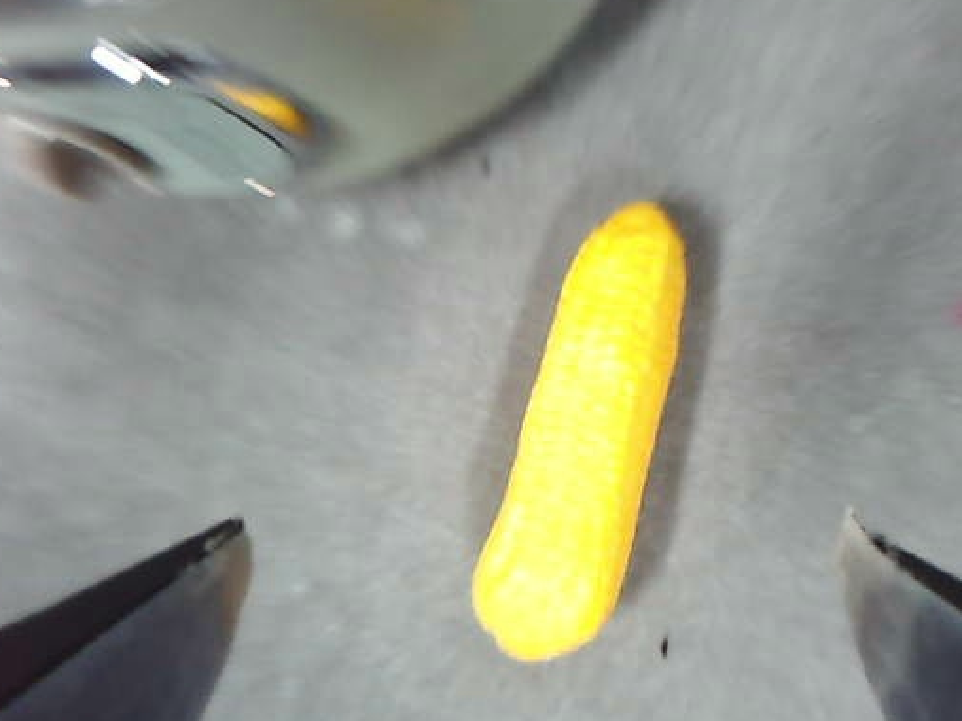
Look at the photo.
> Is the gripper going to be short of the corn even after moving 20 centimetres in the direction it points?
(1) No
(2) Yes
1
